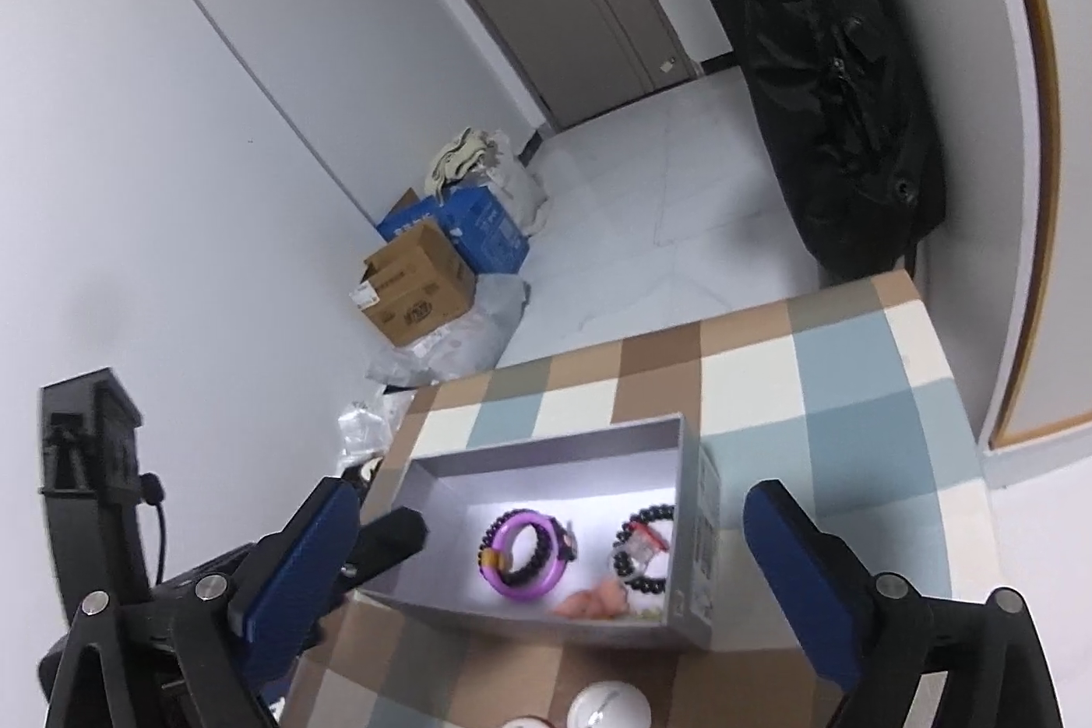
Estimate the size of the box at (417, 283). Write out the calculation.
Actual size ≈ 29.6 cm
Endpoints: (370, 320), (457, 254)
Size in pixels = √((457 − 370)² + (320 − 254)²) = 109 px
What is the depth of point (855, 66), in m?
0.276
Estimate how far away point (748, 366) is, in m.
0.287
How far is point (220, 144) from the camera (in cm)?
94.8
